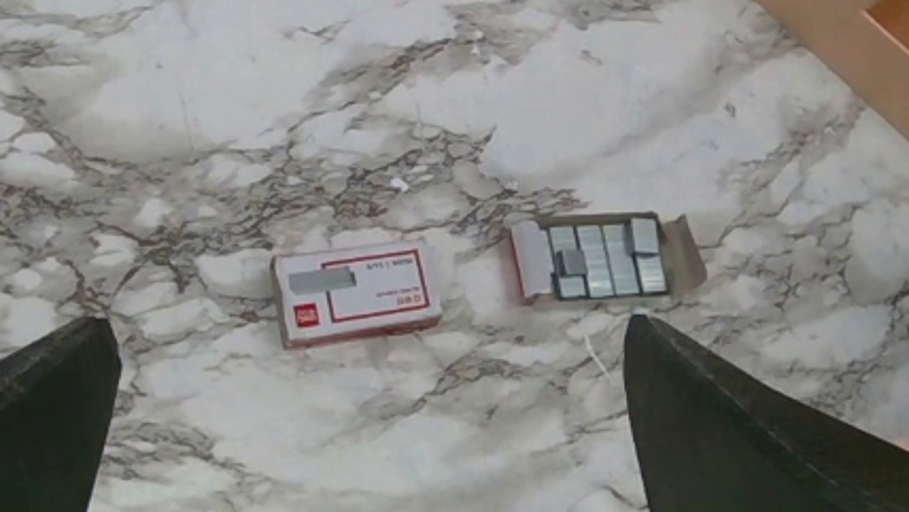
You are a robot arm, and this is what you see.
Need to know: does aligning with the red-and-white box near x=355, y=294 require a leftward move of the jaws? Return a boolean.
true
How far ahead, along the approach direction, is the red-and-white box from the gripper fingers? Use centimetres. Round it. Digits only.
15
